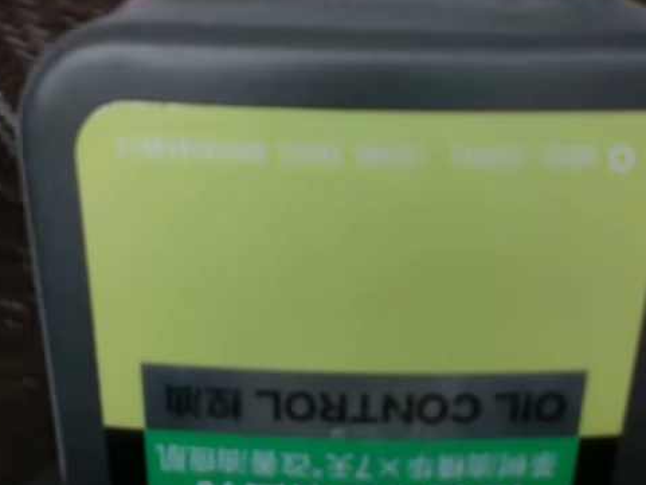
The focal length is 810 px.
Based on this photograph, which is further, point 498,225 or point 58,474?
point 58,474

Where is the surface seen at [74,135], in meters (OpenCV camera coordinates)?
(-0.022, -0.009, 0.072)

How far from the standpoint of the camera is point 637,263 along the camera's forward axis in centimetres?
7.6

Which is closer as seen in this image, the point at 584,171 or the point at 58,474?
the point at 584,171

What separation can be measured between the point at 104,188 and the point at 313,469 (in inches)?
1.39

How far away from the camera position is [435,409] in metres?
0.082

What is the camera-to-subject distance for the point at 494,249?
2.98 inches

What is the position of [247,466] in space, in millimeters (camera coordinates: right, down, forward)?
(-8, 23, 84)

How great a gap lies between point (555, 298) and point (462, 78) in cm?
2.3

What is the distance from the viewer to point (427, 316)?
78 mm

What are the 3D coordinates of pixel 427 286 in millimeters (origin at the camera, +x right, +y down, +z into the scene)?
(10, 4, 77)

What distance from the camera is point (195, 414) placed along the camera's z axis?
3.23 inches

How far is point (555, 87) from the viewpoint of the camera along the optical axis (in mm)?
70

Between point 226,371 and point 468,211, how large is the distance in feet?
0.093

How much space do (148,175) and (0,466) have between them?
0.788ft

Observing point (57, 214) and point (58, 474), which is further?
point (58, 474)

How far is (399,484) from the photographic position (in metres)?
0.084

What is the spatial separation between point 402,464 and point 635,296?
0.029 m

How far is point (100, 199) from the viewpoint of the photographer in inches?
2.91

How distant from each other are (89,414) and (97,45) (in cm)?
3.7

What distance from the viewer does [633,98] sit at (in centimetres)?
7.1
